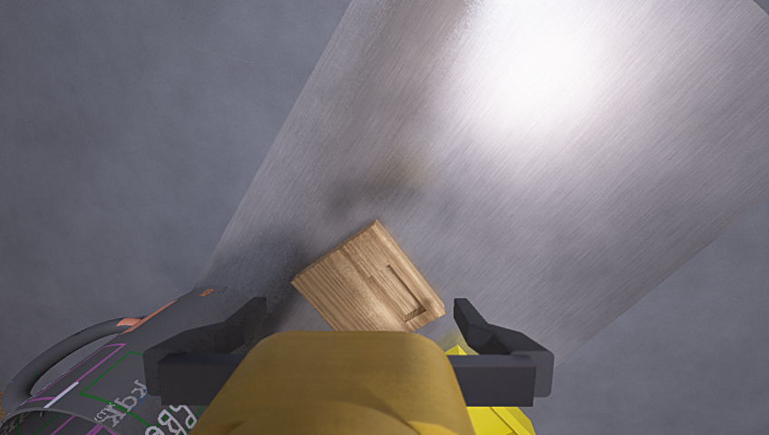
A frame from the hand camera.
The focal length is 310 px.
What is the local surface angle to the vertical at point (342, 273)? 90°
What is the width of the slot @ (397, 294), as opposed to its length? 1.8 cm
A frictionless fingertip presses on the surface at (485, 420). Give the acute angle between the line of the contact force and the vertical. 0°
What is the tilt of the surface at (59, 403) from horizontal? 89°
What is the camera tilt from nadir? 20°
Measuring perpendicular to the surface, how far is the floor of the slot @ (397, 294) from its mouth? 0.9 cm
